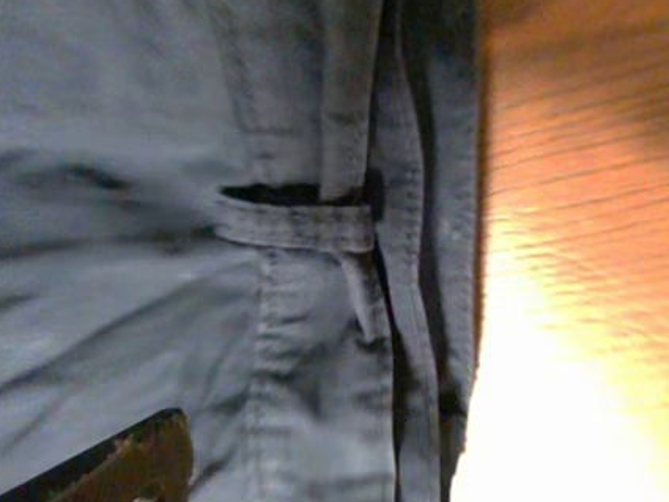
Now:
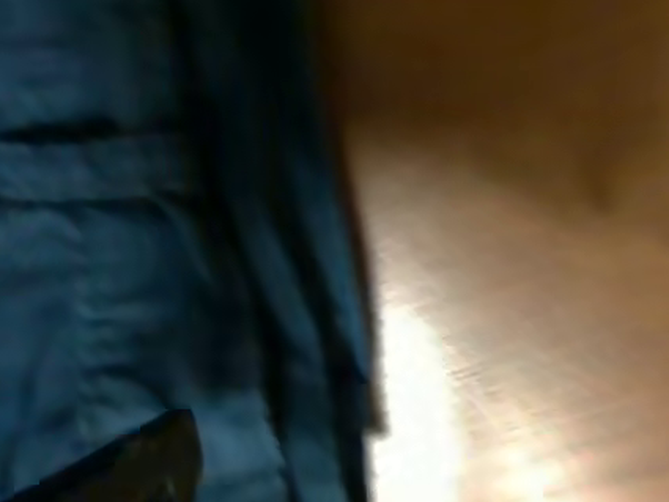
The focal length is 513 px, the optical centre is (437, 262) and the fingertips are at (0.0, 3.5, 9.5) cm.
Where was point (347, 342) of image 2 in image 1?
[455, 380]
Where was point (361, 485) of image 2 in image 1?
[447, 498]
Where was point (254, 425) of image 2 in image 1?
[378, 439]
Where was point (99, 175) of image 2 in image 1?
[298, 231]
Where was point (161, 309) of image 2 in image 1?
[319, 332]
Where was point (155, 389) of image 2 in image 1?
[303, 400]
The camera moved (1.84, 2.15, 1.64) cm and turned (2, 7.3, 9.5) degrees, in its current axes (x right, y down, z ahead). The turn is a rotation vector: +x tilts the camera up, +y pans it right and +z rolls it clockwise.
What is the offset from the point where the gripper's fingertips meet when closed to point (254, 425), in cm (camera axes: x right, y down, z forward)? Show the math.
Match in image 1: (378, 439)
Lens distortion: small
Corrected for the turn = (378, 439) rotated by (-2, -7.3, -9.5) degrees = (342, 476)
Shift in x = 342 - 254 = 88 px
Pixels from centre = 342 - 437 = -95 px
Depth = (focal length × move right - pixels from centre × move ahead) / shift = (513 × 1.84 - (-95) × 1.64) / 88 = (943.92 - (-155.8)) / 88 = 1099.72 / 88 = 12.5 cm
Right of the camera = (x - centre x) × depth / focal length = (254 - 437) × 12.5 / 513 = -4.5 cm
Down from the camera = (y - centre y) × depth / focal length = (425 - 262) × 12.5 / 513 = 4.0 cm
From the fingertips = (right, down, depth) - fingertips = (-4.5, 4.0, 12.5) - (0.0, 3.5, 9.5) = (-4.5, 0.5, 3.0) cm
Would closing now pinch that exact spot? no
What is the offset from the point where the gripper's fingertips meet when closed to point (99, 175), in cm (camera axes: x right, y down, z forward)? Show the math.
Match in image 1: (298, 231)
Lens distortion: small
Corrected for the turn = (298, 231) rotated by (-2, -7.3, -9.5) degrees = (223, 278)
Shift in x = 223 - 99 = 124 px
Pixels from centre = 223 - 437 = -214 px
Depth = (focal length × move right - pixels from centre × move ahead) / shift = (513 × 1.84 - (-214) × 1.64) / 124 = (943.92 - (-350.96)) / 124 = 1294.88 / 124 = 10.4 cm
Right of the camera = (x - centre x) × depth / focal length = (99 - 437) × 10.4 / 513 = -6.9 cm
Down from the camera = (y - centre y) × depth / focal length = (175 - 262) × 10.4 / 513 = -1.8 cm
From the fingertips = (right, down, depth) - fingertips = (-6.9, -1.8, 10.4) - (0.0, 3.5, 9.5) = (-6.9, -5.3, 0.9) cm
Would closing now pinch that exact spot? no
